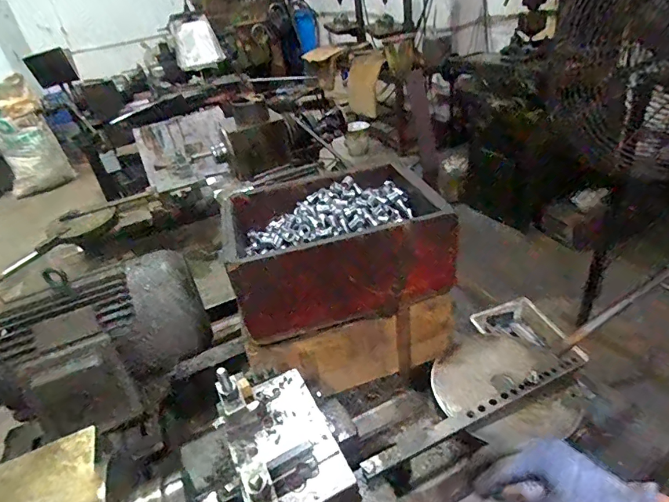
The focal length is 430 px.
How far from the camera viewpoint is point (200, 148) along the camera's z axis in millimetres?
2771

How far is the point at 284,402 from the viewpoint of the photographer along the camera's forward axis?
0.536 metres

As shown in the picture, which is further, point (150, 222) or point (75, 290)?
point (150, 222)

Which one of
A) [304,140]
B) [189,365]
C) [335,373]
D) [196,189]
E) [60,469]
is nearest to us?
[60,469]

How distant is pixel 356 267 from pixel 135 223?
851 mm

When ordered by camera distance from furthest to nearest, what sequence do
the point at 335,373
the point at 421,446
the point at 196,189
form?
1. the point at 196,189
2. the point at 335,373
3. the point at 421,446

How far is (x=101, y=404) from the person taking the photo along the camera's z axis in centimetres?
58.9

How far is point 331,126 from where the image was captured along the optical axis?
4.681 ft

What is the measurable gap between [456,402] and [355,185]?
41.7 centimetres

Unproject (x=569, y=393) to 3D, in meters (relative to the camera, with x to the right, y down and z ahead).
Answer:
(0.310, 0.188, 0.560)

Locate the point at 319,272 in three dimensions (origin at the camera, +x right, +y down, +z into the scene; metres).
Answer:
(-0.022, 0.032, 0.635)

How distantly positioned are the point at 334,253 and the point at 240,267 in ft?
0.442

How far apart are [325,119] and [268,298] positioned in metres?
0.931

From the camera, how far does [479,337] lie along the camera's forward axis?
660 mm

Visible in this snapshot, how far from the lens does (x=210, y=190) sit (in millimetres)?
1300

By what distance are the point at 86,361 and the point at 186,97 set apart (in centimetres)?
244.0

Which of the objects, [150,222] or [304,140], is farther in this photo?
[304,140]

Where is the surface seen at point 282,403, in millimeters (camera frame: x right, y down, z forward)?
(-66, 192, 535)

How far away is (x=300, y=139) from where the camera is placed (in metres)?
1.358

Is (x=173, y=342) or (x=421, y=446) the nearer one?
(x=421, y=446)

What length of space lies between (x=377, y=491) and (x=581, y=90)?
172.0cm

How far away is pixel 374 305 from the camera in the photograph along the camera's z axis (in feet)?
2.251

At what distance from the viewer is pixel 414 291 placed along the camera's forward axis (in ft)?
2.269
